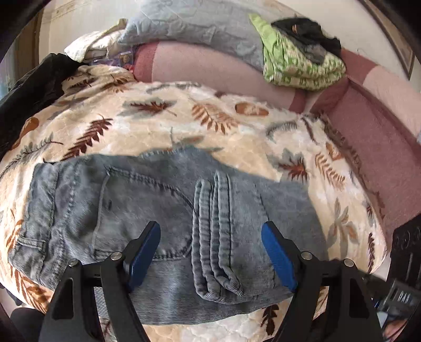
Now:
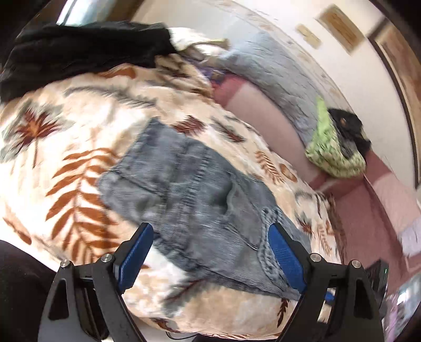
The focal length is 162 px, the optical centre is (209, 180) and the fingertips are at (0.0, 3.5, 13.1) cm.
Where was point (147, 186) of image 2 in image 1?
[32, 245]
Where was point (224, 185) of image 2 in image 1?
[90, 201]
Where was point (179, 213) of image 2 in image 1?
[55, 260]
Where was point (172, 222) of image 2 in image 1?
[47, 275]
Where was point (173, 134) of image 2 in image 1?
[47, 172]
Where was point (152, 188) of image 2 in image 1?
[37, 244]
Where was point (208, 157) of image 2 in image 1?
[77, 174]
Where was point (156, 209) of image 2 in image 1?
[37, 266]
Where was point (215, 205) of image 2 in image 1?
[89, 232]
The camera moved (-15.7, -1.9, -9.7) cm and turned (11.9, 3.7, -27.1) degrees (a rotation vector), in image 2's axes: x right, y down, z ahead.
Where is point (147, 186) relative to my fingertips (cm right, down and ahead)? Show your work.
In image 1: (32, 245)
Lens distortion: too large to triangulate
Depth by eye ≈ 16.6 cm
Right of the camera ≈ -6.7 cm
Down from the camera ≈ 0.6 cm
Offset = (right, down, depth) - fingertips = (-6.7, 0.6, 16.6) - (0.0, 3.5, 13.1) = (-6.7, -2.9, 3.5) cm
Would closing now pinch that exact spot? no
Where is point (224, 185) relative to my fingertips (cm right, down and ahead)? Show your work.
In image 1: (90, 201)
Lens distortion: too large to triangulate
Depth by eye ≈ 22.6 cm
Right of the camera = (x - centre x) * depth / focal length = (224 - 209) * 22.6 / 162 = 2.1 cm
Down from the camera = (y - centre y) * depth / focal length = (185 - 180) * 22.6 / 162 = 0.7 cm
Offset = (right, down, depth) - fingertips = (2.1, 0.7, 22.6) - (0.0, 3.5, 13.1) = (2.1, -2.8, 9.5) cm
Would closing now pinch that exact spot? no
